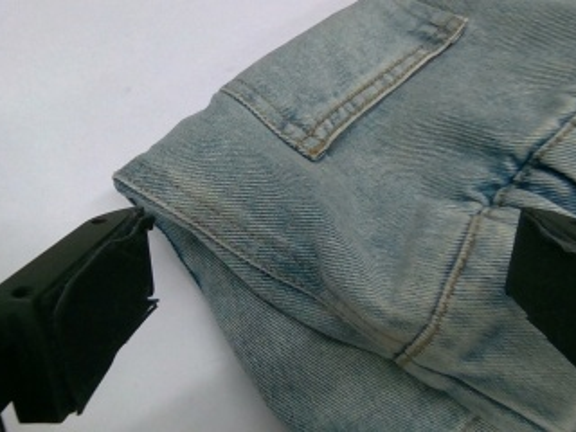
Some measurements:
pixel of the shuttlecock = Not in view.
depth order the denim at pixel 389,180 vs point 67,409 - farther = The denim at pixel 389,180.
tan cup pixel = No tan cup in this image.
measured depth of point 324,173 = 13.5 centimetres.
